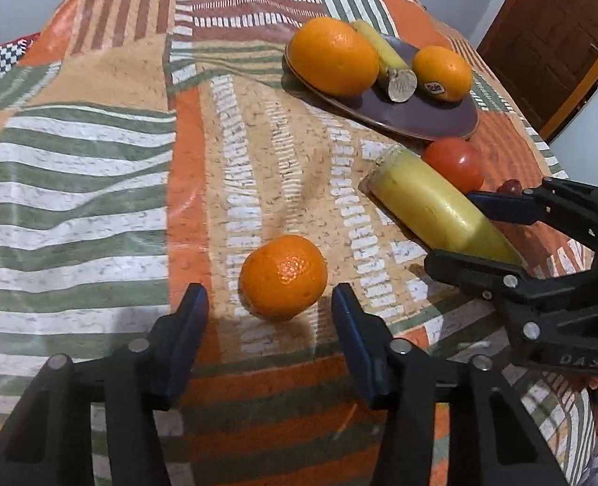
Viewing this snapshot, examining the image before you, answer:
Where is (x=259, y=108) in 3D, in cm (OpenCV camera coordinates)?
(-2.4, -8.4, 16.5)

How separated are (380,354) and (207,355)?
7.2cm

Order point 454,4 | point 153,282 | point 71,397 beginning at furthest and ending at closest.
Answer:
1. point 454,4
2. point 153,282
3. point 71,397

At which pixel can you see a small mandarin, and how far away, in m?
[282,275], 0.113 m

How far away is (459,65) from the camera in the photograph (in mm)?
204

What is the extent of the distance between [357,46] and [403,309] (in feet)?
0.548

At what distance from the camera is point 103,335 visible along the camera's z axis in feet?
0.343

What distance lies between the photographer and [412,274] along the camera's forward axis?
148 mm

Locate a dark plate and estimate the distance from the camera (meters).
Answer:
(403, 116), 0.212 meters

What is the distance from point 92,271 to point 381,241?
0.150 meters

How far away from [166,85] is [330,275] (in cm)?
18.4

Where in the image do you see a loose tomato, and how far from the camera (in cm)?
(454, 163), 15.8 cm

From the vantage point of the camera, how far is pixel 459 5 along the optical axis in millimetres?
1188

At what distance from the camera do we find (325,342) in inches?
4.99

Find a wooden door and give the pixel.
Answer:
(553, 20)

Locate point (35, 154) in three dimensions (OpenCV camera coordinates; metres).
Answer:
(-0.152, -0.048, 0.110)

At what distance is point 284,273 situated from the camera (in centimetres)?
11.3

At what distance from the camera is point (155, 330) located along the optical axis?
0.082m

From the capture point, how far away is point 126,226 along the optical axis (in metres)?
0.123

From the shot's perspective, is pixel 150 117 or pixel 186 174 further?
pixel 150 117

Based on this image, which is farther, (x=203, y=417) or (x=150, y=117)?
(x=150, y=117)
